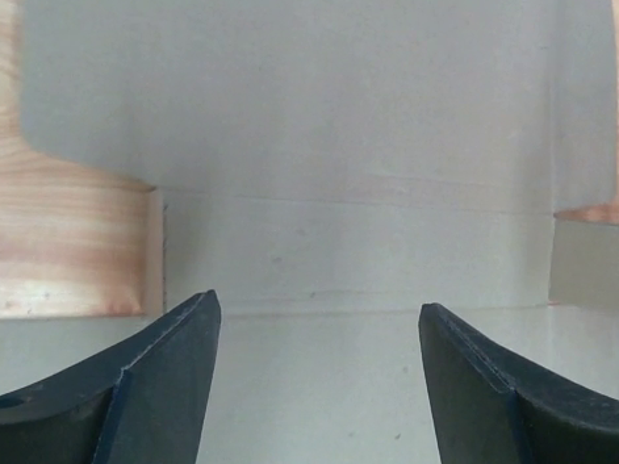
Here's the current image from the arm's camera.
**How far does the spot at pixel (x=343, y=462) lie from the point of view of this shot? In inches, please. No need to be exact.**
11 in

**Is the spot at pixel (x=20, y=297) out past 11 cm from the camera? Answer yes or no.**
Yes

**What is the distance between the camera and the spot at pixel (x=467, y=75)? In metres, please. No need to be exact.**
0.32 m

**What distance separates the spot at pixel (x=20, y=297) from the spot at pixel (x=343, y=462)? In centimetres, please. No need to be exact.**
18 cm

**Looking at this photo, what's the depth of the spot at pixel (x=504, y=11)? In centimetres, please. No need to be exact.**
33 cm

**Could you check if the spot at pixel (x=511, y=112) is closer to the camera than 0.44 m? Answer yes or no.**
Yes

